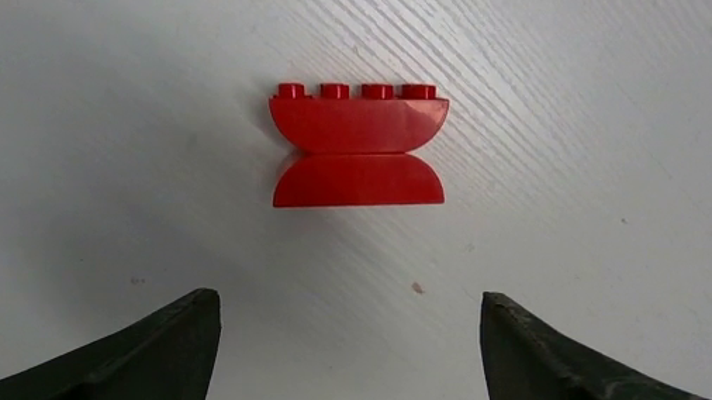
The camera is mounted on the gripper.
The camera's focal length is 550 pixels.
Tell me if the tool tip is pointed at the red curved studded brick located at 384,123 with no more than 30mm of miss. Reply YES or NO.
Answer:
YES
Tell me the along-axis distance from the gripper's tips to the red curved studded brick located at 384,123.
Answer:
74mm
